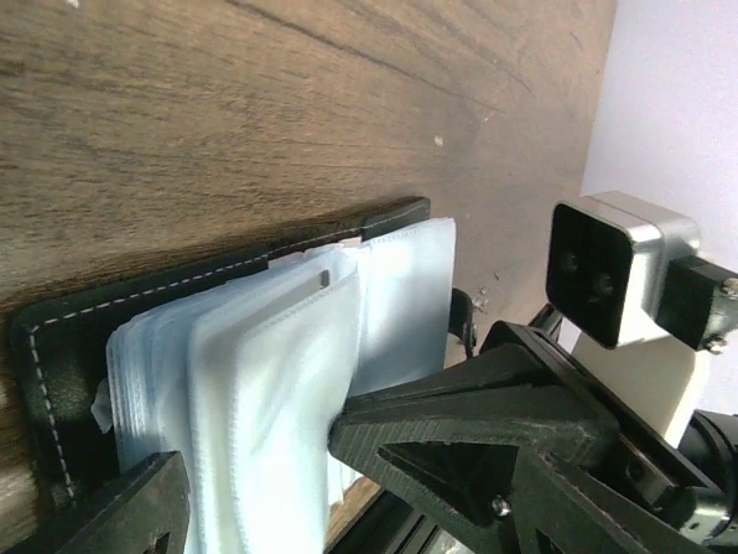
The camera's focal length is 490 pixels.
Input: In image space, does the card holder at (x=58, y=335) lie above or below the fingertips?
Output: above
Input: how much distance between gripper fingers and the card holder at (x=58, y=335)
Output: 0.059m
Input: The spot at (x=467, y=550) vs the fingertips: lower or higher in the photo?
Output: lower
